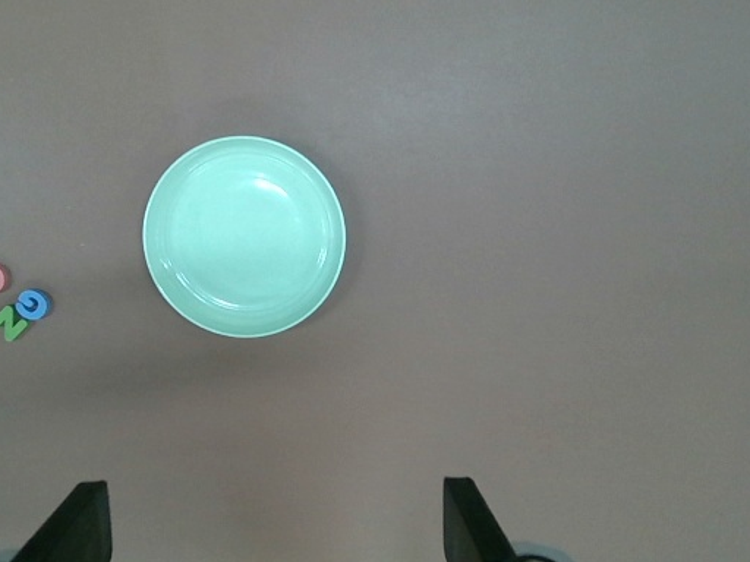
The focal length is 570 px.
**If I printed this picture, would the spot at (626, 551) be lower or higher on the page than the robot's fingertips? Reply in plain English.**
The spot at (626, 551) is lower in the picture.

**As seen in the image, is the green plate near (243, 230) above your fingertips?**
Yes.

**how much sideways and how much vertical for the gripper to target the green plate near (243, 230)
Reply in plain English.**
The gripper is lined up with the green plate once it moves 0.056 m to the left and 0.065 m up.

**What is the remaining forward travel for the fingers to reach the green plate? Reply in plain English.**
The approach depth from the fingertips to the green plate is about 0.422 m.

